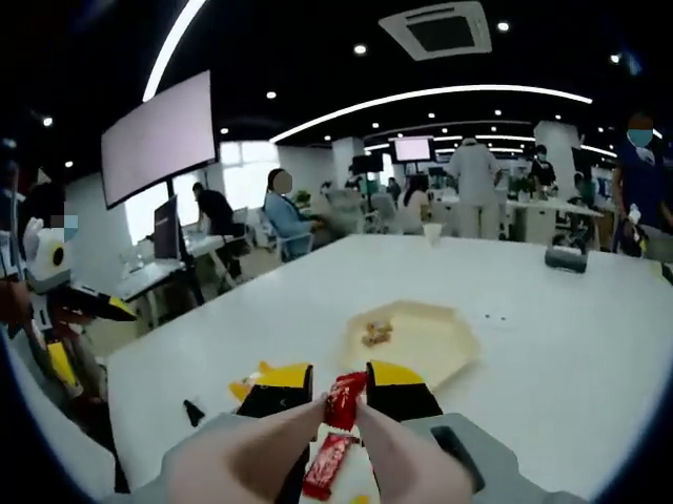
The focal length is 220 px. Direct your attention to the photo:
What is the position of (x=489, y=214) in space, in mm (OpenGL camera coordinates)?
(1478, 452, -1821)

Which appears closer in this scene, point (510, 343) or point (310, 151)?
point (510, 343)

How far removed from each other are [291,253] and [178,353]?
162.7cm

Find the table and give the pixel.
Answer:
(568, 347)

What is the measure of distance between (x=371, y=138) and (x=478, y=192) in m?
4.695

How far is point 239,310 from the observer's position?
1.697 ft

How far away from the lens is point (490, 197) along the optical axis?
1746 mm

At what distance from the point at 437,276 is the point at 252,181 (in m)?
5.143

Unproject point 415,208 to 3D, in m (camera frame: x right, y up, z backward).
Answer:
(0.804, 0.553, -2.237)

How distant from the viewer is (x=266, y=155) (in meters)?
4.915

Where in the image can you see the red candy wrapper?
(343, 400)

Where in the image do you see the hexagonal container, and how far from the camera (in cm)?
(415, 341), 32.6 cm

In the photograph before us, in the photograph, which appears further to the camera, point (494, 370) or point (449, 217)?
point (449, 217)

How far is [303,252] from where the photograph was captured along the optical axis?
1.966 meters

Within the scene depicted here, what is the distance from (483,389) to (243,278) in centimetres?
310.1

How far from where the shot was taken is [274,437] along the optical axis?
48mm

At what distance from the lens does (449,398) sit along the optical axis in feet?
0.701

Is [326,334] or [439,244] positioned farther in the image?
[439,244]

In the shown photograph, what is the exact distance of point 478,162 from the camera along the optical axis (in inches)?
65.72

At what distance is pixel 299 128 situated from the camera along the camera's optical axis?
4.285 metres
